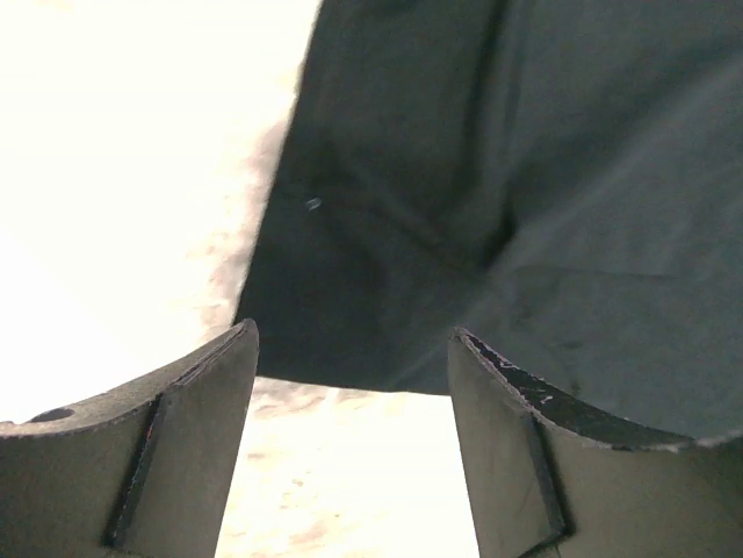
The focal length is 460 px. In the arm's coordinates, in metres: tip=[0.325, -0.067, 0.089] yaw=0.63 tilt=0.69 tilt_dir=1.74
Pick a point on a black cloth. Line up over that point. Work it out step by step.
Black cloth: at (514, 171)
Spot straight below the gripper: (305, 278)
Gap right in the picture ≈ 0.108 m
Gap up in the picture ≈ 0.050 m
Picture right, in the arm's axes = (cos(yaw), sin(yaw)) = (cos(0.63), sin(0.63)) = (0.808, 0.589)
Picture up, in the arm's axes = (-sin(yaw), cos(yaw)) = (-0.589, 0.808)
Move = gap right × picture right + gap up × picture up = 0.108 × (0.808, 0.589) + 0.050 × (-0.589, 0.808) = (0.058, 0.104) m
Goal = tip + move = (0.325, -0.067) + (0.058, 0.104) = (0.383, 0.037) m
Distance to move = √(0.058² + 0.104²) = 0.119 m
Lined up before the move (within 0.02 m)? 0.119 ≥ 0.02, so no
